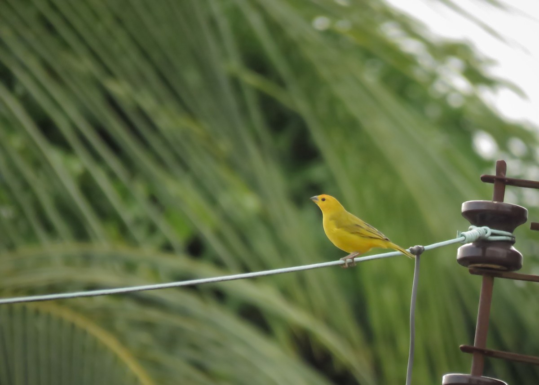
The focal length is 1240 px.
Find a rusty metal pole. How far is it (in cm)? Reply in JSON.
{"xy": [482, 324], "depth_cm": 129.8}
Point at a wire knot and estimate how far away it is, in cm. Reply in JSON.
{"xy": [484, 234], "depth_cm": 130.1}
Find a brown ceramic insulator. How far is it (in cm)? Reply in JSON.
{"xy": [490, 248], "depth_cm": 130.3}
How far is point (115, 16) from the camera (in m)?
1.25
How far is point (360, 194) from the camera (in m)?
1.59
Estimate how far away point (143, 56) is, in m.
1.26
